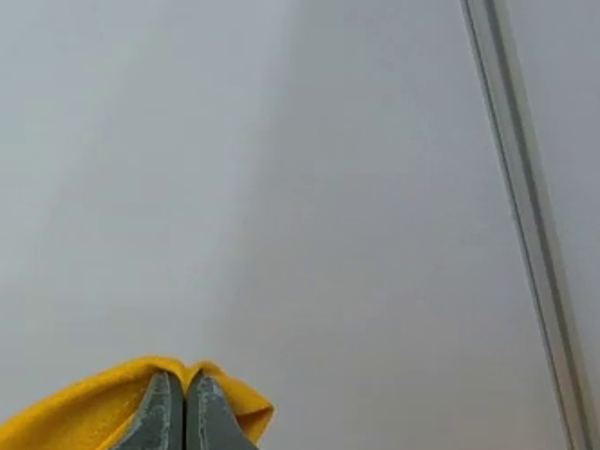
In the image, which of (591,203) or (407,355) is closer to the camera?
(591,203)

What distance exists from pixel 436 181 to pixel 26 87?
0.432 meters

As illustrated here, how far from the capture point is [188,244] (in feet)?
2.476

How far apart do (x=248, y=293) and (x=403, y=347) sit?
19.3 cm

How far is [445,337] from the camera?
0.831 m

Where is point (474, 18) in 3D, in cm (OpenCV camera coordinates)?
(16.5, -19.7, 73.2)

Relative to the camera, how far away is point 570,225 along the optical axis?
74.4 centimetres

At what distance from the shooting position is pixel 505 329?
0.840 metres

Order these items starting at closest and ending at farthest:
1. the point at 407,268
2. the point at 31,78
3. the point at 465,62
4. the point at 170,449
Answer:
the point at 170,449 < the point at 31,78 < the point at 465,62 < the point at 407,268

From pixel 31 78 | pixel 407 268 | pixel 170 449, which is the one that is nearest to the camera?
pixel 170 449

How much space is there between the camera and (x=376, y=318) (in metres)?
0.813

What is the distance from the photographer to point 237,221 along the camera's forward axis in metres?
0.755

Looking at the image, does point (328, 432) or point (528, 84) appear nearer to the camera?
point (528, 84)

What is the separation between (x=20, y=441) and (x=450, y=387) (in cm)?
75.5

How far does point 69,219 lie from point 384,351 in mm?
384

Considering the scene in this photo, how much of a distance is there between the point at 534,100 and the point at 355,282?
0.830 ft

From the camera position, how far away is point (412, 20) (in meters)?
0.726

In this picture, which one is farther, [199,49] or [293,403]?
[293,403]

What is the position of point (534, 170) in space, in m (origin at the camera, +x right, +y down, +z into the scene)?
(0.236, -0.053, 0.770)

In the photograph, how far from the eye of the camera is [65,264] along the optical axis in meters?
0.739

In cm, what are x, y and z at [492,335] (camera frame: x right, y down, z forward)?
(21.8, 12.8, 84.0)

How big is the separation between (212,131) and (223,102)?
31 millimetres

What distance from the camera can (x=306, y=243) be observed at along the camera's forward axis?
774mm
